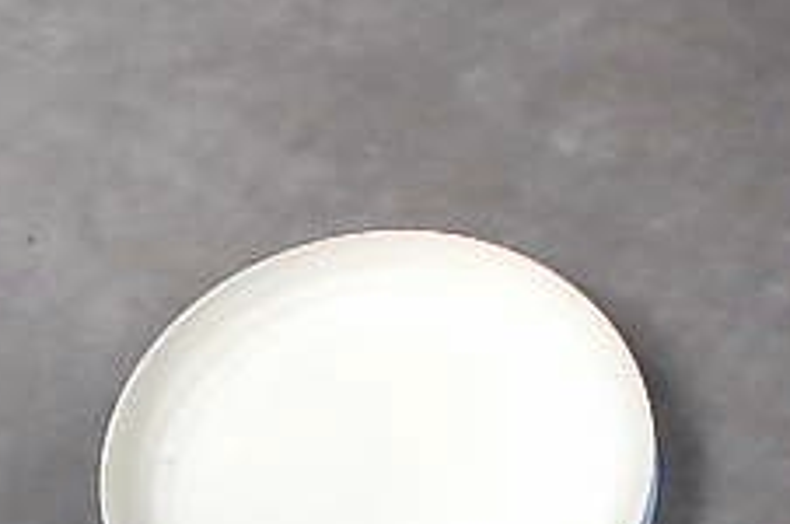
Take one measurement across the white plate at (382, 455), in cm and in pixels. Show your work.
True size ~ 20.2 cm
Opposite edges: (103, 473), (655, 473)
Size in the image = 655 - 103 = 552 px
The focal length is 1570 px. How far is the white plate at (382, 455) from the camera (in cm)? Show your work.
Depth = focal length * true size / size in the image = 1570 * 20.2 / 552 = 57.5 cm
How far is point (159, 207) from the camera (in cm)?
72.0
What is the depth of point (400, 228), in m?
0.68
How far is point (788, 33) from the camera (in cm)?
70.4
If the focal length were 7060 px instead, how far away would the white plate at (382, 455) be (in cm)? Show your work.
Depth = focal length * true size / size in the image = 7060 * 20.2 / 552 = 258.4 cm
